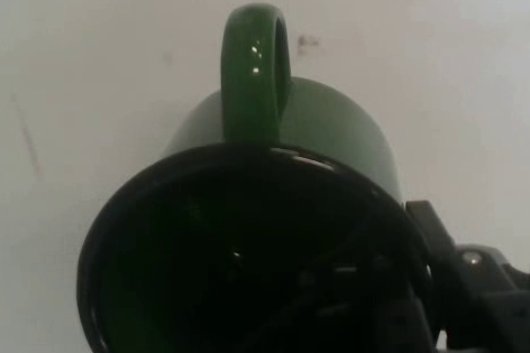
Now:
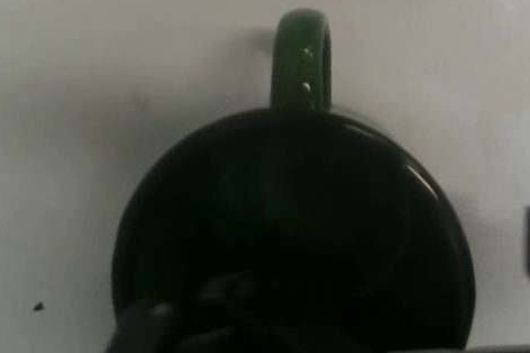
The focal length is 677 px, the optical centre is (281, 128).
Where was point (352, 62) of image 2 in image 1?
out of view
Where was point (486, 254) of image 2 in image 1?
[428, 117]
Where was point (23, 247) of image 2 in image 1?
[99, 177]
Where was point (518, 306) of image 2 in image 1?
[459, 151]
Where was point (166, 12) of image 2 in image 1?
out of view
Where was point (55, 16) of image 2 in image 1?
[97, 7]
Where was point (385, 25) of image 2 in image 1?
out of view
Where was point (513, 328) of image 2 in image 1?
[459, 169]
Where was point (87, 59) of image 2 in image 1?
[123, 33]
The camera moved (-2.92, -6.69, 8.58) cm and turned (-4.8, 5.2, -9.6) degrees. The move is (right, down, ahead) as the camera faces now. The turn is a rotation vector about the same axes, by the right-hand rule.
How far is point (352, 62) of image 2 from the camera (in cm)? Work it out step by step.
In image 1: out of view, so can't triangulate
Depth by eye ≈ 23.3 cm
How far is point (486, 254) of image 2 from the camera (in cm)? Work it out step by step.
In image 1: (428, 117)
Lens distortion: small
With the camera's turn undone = (428, 117) rotated by (4.8, -5.2, 9.6) degrees = (370, 80)
Disparity in y = 80 − 254 = -174 px
Pixels from centre = 80 − 128 = -48 px
Depth = (focal length × move down − pixels from centre × move ahead) / disparity = (677 × (-6.69) − (-48) × 8.58) / (-174) = (-4529.13 − (-411.84)) / (-174) = -4117.29 / (-174) = 23.7 cm
